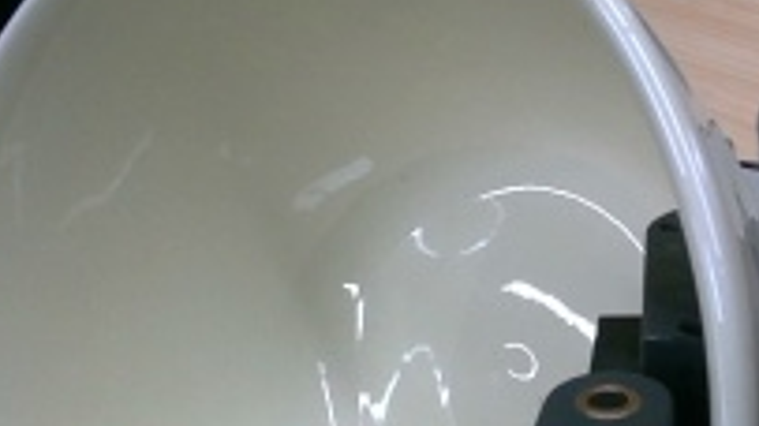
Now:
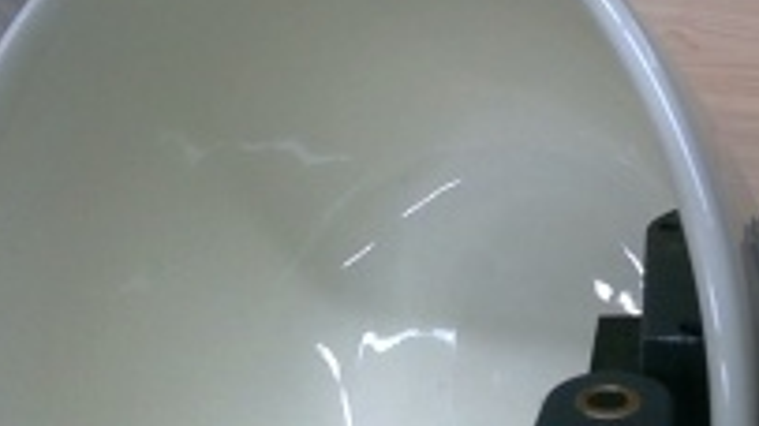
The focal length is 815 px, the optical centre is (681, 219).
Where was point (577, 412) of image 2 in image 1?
on the gripper
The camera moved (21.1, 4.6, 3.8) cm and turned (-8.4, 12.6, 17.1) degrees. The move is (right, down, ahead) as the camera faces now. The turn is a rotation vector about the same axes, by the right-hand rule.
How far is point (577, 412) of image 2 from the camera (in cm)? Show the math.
In image 1: it moves with the camera, so can't triangulate
Estimated depth ≈ 6.9 cm
